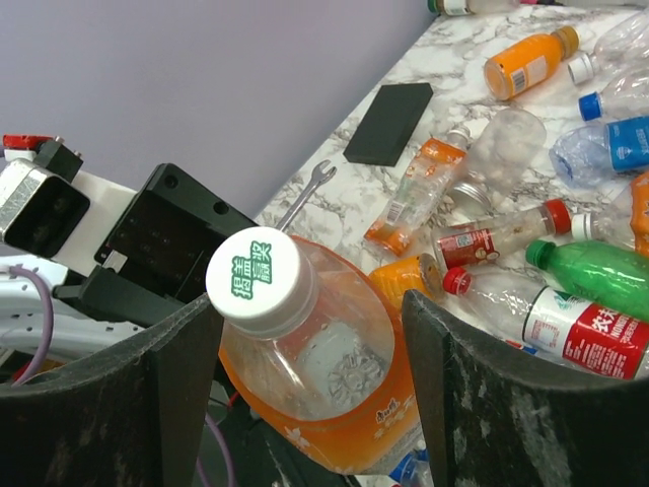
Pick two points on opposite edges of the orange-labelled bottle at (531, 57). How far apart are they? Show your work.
True size ≈ 6.3 cm
Endpoints: (521, 40), (544, 80)
Apparent size = √((544 - 521)² + (80 - 40)²) = 46 px
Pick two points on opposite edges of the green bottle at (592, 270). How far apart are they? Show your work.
True size ≈ 5.6 cm
Endpoints: (583, 297), (603, 243)
Apparent size = √((603 - 583)² + (297 - 243)²) = 58 px
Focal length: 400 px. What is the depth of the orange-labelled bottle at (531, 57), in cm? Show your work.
Depth = focal length · true size / apparent size = 400 · 6.3 / 46 = 54.8 cm
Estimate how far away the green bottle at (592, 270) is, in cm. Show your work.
Depth = focal length · true size / apparent size = 400 · 5.6 / 58 = 38.6 cm
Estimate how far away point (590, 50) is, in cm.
55.2
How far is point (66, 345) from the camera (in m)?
0.471
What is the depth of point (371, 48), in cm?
78.7
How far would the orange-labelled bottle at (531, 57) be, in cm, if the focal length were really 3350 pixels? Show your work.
Depth = focal length · true size / apparent size = 3350 · 6.3 / 46 = 458.8 cm
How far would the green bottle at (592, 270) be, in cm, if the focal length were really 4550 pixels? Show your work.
Depth = focal length · true size / apparent size = 4550 · 5.6 / 58 = 439.3 cm
